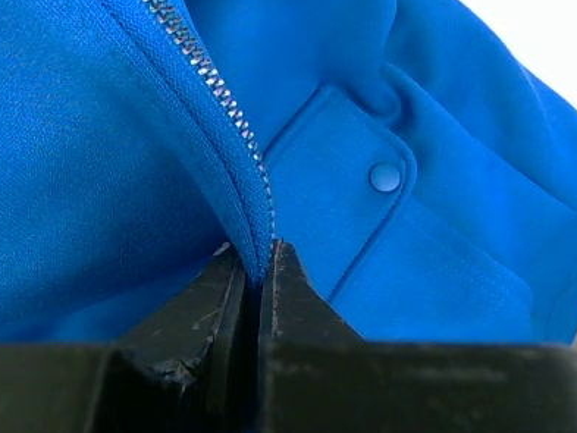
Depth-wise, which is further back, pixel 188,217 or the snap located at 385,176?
the snap located at 385,176

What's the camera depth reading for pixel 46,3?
0.103 meters

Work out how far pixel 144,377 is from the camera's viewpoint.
0.043 meters

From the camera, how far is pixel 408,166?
0.277 meters

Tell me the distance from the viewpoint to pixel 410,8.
0.281 meters

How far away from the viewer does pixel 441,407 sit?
0.033 meters

